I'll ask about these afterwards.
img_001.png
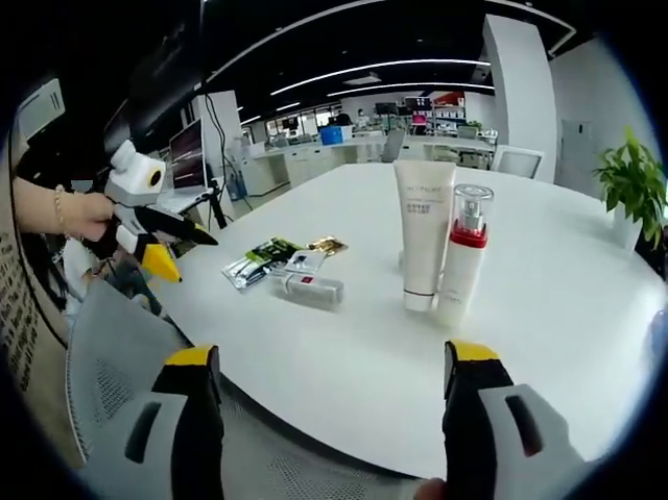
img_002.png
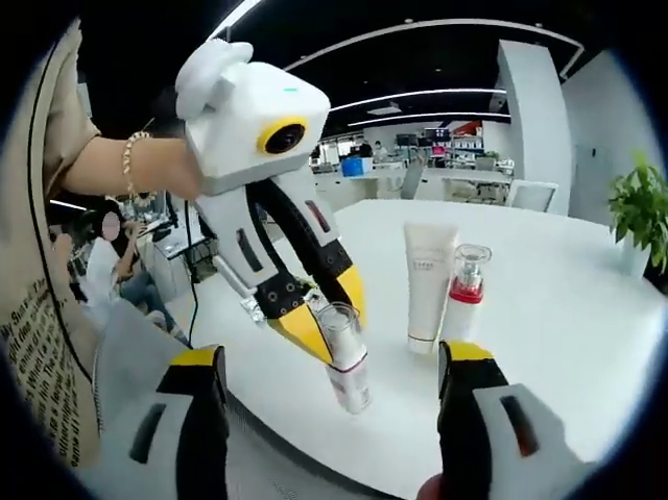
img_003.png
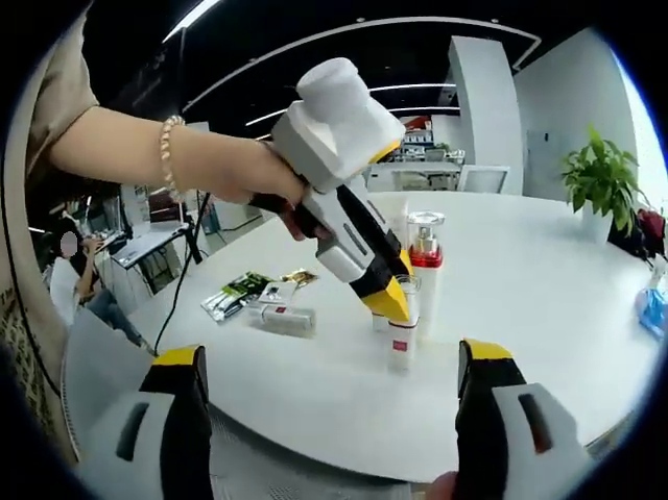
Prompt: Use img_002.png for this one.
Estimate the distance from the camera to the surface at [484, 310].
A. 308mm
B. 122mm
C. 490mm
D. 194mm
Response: A

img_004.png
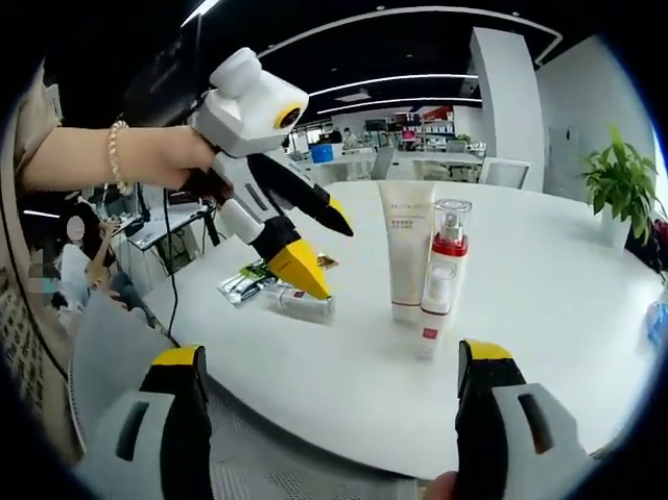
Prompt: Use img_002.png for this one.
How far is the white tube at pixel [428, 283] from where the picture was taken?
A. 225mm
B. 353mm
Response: A

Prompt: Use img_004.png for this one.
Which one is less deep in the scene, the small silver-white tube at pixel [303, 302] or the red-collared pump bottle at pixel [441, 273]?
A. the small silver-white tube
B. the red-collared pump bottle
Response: B

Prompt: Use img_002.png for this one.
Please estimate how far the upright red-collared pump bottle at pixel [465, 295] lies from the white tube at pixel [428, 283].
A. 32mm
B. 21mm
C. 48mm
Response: C

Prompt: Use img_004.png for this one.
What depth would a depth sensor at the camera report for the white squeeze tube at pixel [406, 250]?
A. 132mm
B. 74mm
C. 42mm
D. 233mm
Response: D

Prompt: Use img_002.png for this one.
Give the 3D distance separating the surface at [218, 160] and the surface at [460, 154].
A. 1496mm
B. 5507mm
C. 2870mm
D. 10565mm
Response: B

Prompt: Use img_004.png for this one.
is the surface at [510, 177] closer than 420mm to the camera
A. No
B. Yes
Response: A

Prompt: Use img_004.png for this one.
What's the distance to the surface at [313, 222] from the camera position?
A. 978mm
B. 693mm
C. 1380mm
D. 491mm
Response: B

